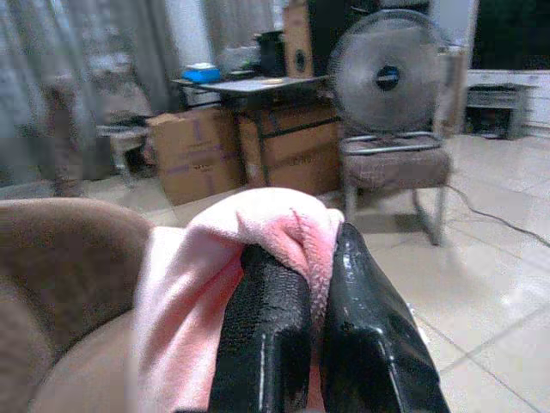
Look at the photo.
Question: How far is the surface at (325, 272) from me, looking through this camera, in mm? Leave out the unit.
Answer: 67

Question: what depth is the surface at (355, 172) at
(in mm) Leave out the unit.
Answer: 1379

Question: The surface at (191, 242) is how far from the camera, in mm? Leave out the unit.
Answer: 94

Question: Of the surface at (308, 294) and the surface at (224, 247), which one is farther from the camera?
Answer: surface at (224, 247)

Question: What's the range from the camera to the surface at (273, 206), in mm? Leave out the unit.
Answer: 75

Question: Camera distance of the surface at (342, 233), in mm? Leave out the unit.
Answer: 75

